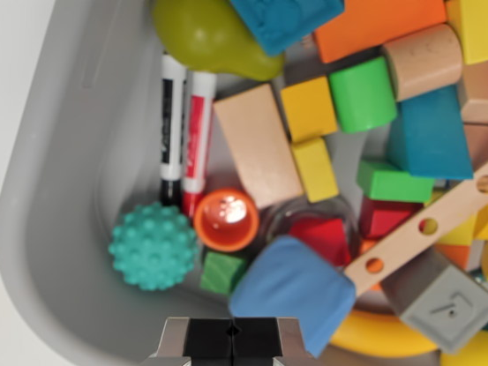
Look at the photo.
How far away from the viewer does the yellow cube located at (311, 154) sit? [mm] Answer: 324 mm
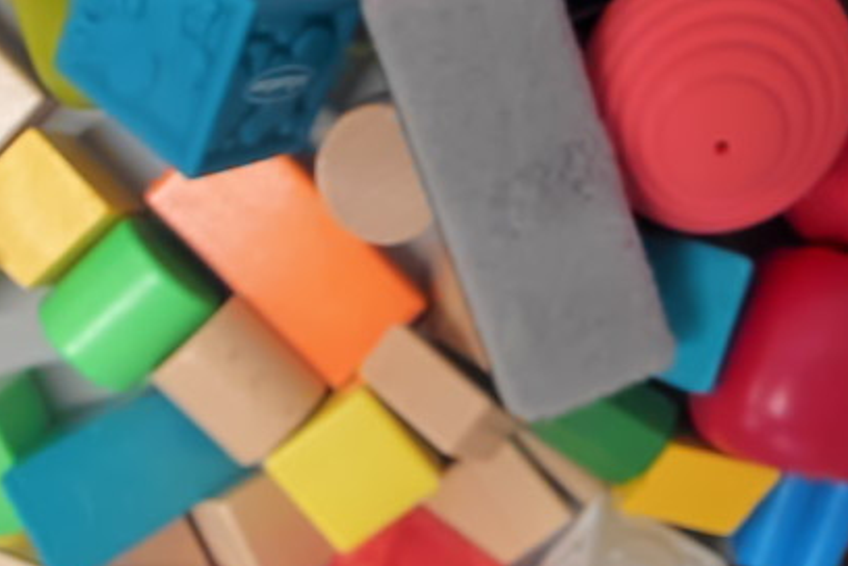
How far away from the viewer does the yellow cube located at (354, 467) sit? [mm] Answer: 358 mm
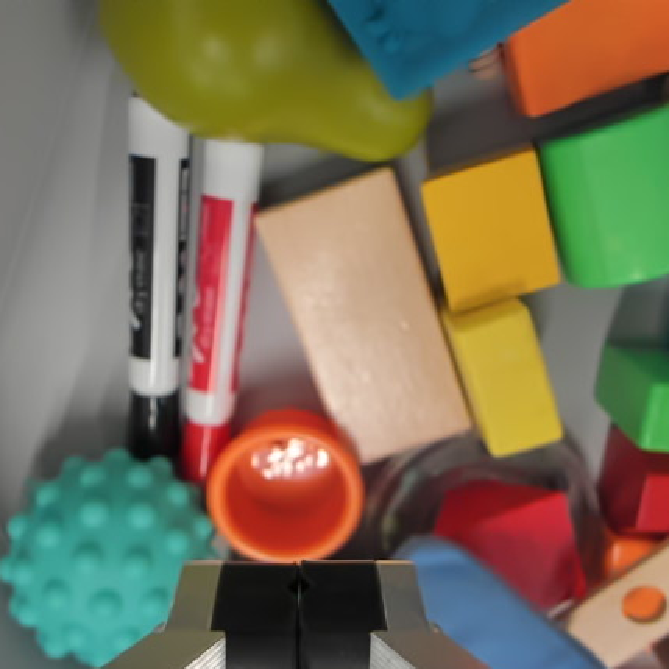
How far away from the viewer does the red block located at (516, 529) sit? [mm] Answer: 255 mm
